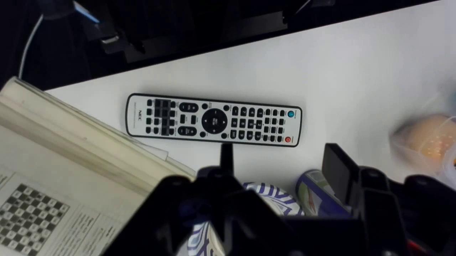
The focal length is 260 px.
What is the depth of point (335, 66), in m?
0.34
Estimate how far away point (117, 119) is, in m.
0.31
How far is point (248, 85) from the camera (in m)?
0.33
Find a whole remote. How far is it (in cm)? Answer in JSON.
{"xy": [214, 120], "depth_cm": 30.7}
